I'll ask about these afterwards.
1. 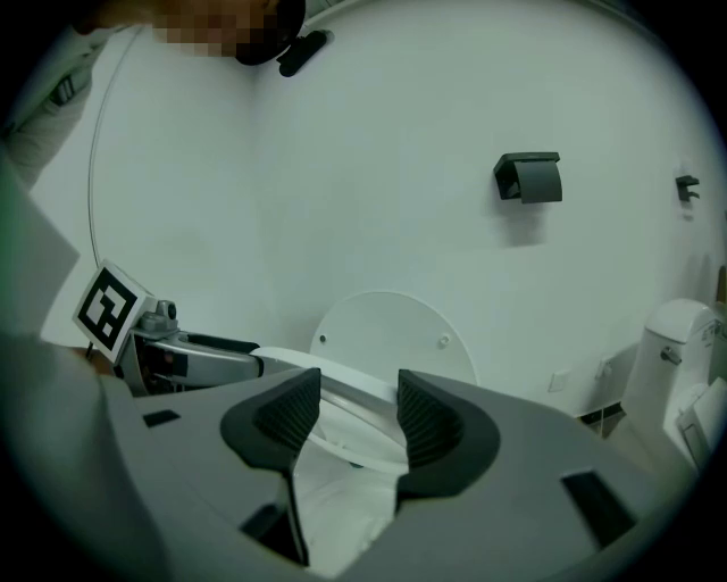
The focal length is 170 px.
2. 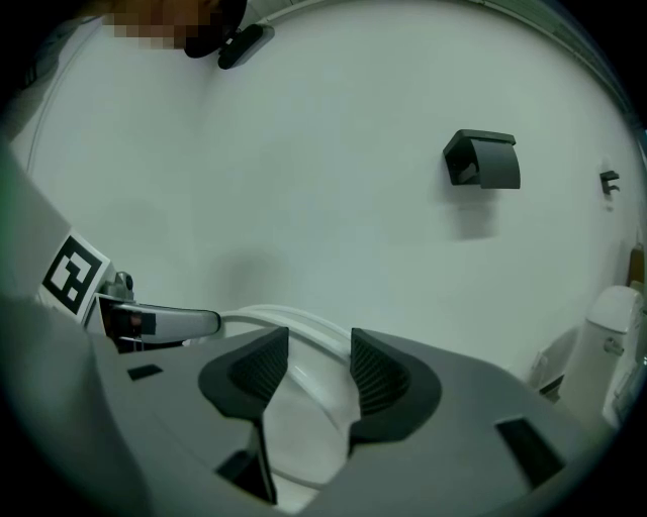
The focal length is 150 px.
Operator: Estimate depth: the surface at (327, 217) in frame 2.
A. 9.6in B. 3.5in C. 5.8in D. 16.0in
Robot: D
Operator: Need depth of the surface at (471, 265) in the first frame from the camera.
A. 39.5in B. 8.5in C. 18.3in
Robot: C
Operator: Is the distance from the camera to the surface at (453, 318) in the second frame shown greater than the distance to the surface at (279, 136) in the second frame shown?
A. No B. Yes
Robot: A
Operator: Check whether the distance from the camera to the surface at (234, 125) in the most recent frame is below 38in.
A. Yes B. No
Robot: A
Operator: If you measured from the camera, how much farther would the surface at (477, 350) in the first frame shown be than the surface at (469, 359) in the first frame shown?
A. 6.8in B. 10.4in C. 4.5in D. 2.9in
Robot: B
